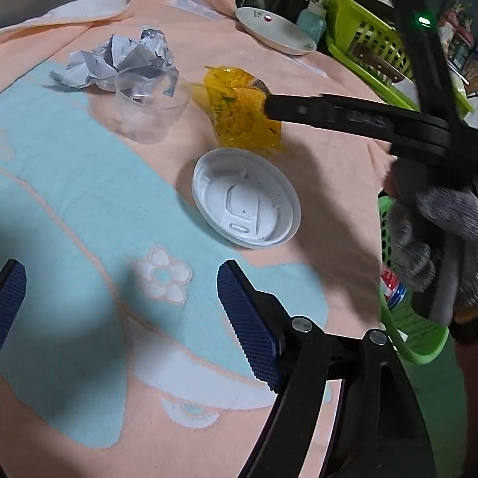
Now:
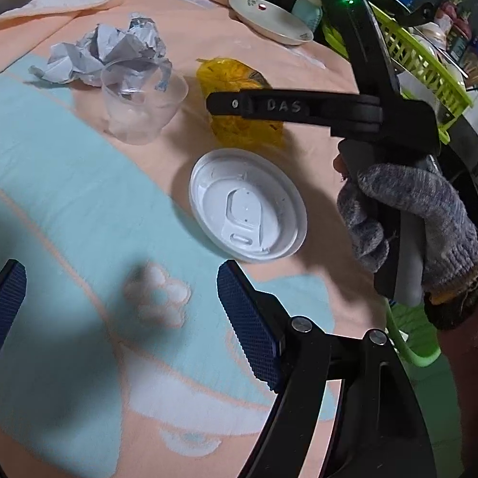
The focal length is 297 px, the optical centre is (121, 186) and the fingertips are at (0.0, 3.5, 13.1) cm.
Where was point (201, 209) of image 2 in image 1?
[203, 201]
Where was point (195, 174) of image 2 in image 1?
[198, 170]
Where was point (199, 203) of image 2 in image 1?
[201, 195]
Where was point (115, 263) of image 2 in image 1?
[125, 246]
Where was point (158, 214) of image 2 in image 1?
[164, 204]
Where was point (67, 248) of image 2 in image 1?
[82, 231]
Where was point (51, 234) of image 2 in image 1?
[67, 219]
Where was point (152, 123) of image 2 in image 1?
[160, 125]
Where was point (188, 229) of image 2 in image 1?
[191, 218]
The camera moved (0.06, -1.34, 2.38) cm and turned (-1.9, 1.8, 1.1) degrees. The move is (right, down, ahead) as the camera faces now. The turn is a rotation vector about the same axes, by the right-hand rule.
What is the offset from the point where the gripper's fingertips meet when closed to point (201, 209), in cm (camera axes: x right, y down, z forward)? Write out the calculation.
Match in image 1: (203, 201)
Lens distortion: too large to triangulate
Depth by eye ~ 19.8 cm
Right of the camera ~ 5.5 cm
Down from the camera ~ 1.6 cm
From the fingertips = (right, down, depth) - fingertips = (5.5, 1.6, 19.8) - (0.0, 3.5, 13.1) = (5.5, -1.9, 6.7) cm
If I closed now, would that point be between the fingertips? no
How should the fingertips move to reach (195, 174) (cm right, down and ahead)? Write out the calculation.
Match in image 1: (198, 170)
Lens distortion: too large to triangulate
Depth by eye ~ 20.4 cm
Right of the camera = (x - centre x) * depth / focal length = (195 - 121) * 20.4 / 297 = 5.1 cm
Down from the camera = (y - centre y) * depth / focal length = (174 - 186) * 20.4 / 297 = -0.8 cm
From the fingertips = (right, down, depth) - fingertips = (5.1, -0.8, 20.4) - (0.0, 3.5, 13.1) = (5.1, -4.3, 7.3) cm
If I closed now, would that point be between the fingertips? no
